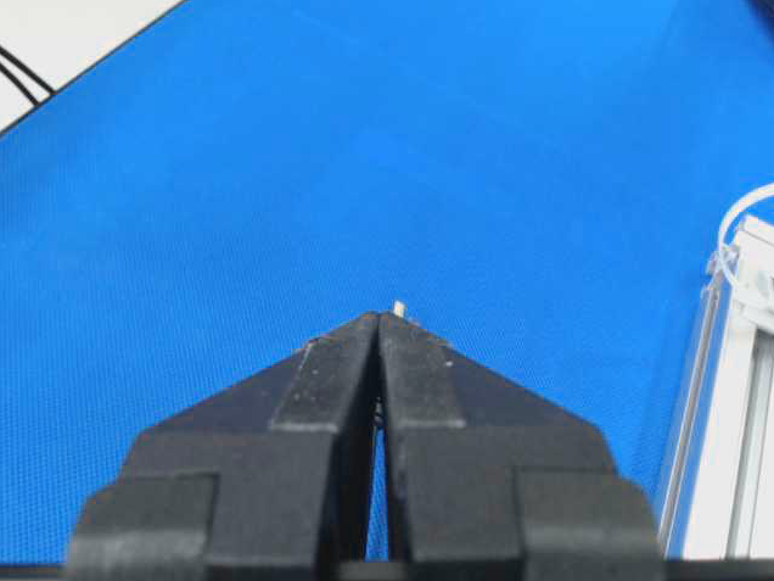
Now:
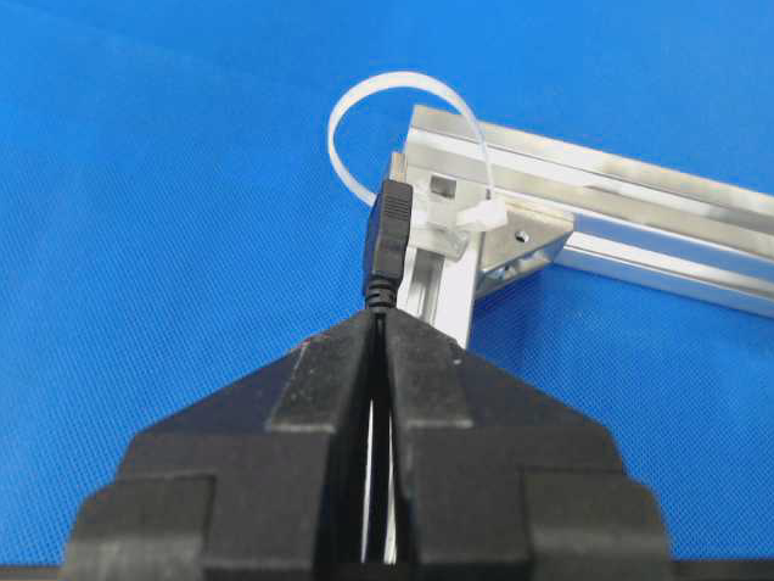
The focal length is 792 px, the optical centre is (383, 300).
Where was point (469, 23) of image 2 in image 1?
[765, 164]
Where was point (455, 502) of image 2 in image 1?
on the gripper
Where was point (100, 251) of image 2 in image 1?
[480, 275]
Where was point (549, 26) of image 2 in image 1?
out of view
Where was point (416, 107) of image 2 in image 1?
[748, 217]
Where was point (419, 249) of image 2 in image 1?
[757, 327]
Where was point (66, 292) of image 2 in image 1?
[456, 300]
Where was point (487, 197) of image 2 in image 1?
out of view
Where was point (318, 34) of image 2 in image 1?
[643, 148]
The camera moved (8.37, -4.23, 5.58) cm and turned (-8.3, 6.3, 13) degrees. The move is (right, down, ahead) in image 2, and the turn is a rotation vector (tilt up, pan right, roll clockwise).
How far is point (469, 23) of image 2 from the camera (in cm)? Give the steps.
Same point in image 1: (765, 164)
Lens distortion: small
With the camera's turn undone = (765, 164) rotated by (8.3, -6.3, -13) degrees = (624, -22)
Parallax in x = 624 - 469 = 155 px
Pixels from centre = 624 - 383 = 241 px
Depth = (focal length × move right - pixels from centre × move ahead) / parallax = (792 × 8.37 - 241 × 5.58) / 155 = (6629.04 - 1344.78) / 155 = 5284.26 / 155 = 34.1 cm
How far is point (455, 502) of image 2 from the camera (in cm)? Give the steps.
Same point in image 1: it moves with the camera, so can't triangulate
Depth by eye ≈ 8.0 cm
